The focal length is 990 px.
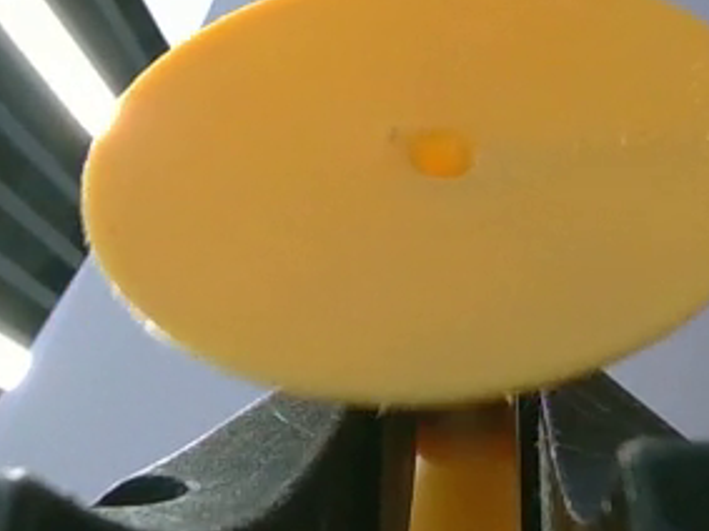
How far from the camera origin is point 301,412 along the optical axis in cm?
10.4

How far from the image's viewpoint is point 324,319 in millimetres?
93

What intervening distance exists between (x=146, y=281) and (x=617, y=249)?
4.5 cm

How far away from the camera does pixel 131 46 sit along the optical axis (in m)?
3.125

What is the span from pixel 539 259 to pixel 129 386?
805 mm

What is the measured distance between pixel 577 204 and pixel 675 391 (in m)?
0.724

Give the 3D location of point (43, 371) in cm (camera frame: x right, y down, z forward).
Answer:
(-25.7, 8.8, 88.7)

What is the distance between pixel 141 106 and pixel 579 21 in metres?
0.053

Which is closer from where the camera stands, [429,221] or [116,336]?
[429,221]

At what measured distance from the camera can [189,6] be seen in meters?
1.391

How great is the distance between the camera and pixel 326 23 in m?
0.123

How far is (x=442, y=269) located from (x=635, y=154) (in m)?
0.026

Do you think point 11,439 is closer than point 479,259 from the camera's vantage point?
No

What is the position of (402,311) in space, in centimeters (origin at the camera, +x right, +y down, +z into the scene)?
(0.5, 0.4, 9.3)

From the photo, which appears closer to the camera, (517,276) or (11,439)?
(517,276)

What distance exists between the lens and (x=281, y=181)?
0.345ft

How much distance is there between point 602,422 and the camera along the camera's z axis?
0.307ft

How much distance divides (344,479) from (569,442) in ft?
0.081

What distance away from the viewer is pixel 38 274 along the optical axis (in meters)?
3.220

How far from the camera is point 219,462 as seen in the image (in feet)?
0.299

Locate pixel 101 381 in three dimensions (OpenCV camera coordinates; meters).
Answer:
(-0.207, 0.096, 0.874)
